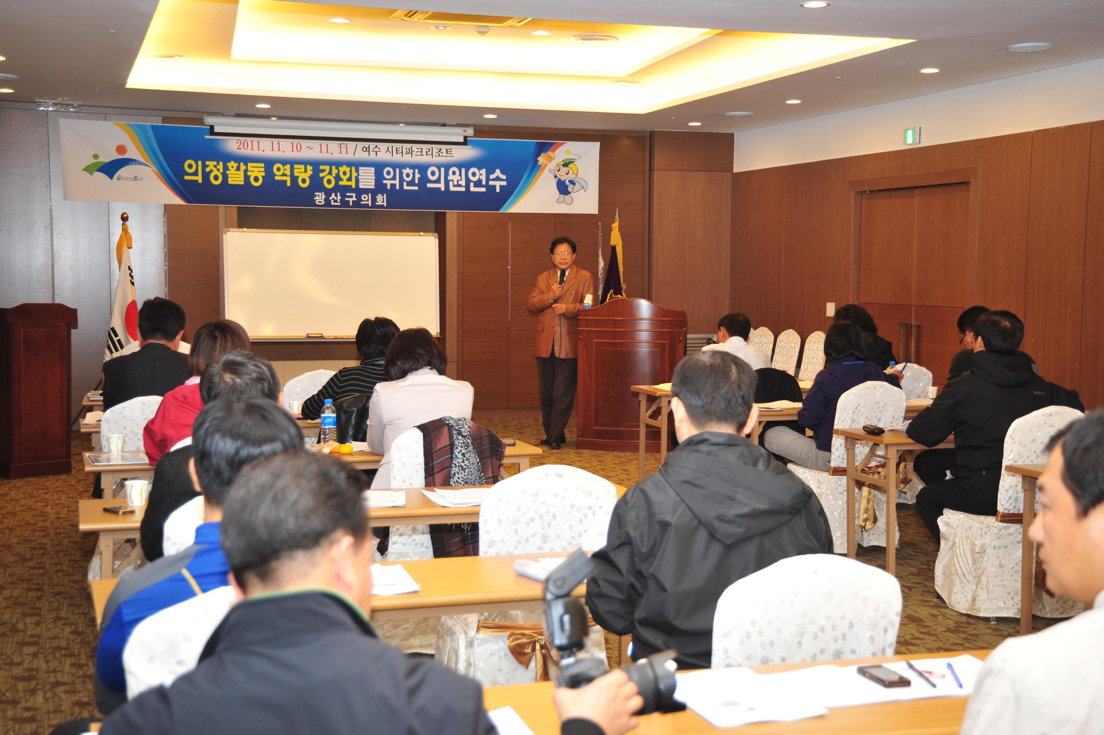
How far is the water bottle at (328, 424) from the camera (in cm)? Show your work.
Opposite edges: (327, 398), (327, 443)
Physical size ≈ 18.5 cm
Apparent size = 443 − 398 = 45 px
Focal length ≈ 1470 px
Depth = focal length × physical size ÷ apparent size = 1470 × 18.5 ÷ 45 = 604.3 cm
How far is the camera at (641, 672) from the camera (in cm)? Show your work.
Opposite edges: (552, 569), (682, 709)
Physical size ≈ 28.9 cm
Apparent size = √((682 − 552)² + (709 − 569)²) = 191 px
Depth = focal length × physical size ÷ apparent size = 1470 × 28.9 ÷ 191 = 222.4 cm
